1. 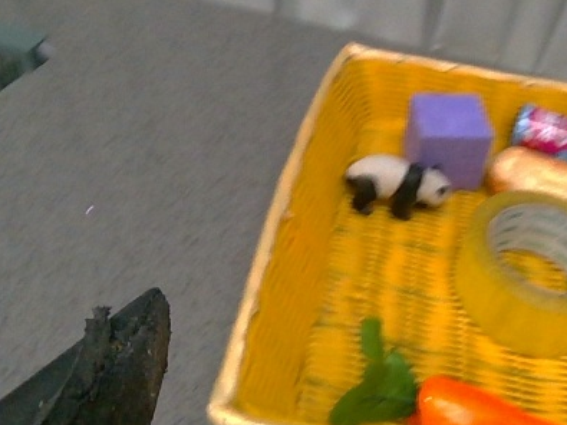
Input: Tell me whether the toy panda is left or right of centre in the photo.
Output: right
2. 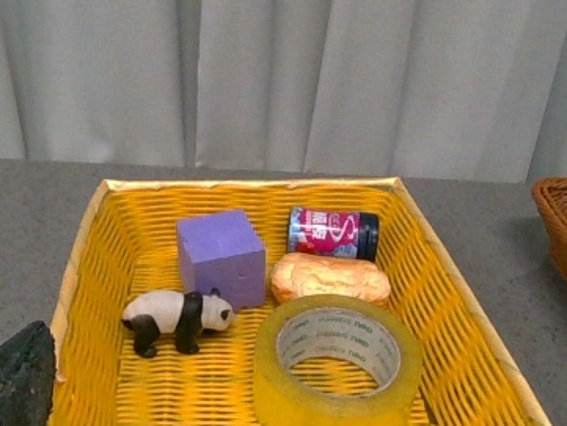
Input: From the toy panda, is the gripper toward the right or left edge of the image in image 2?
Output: right
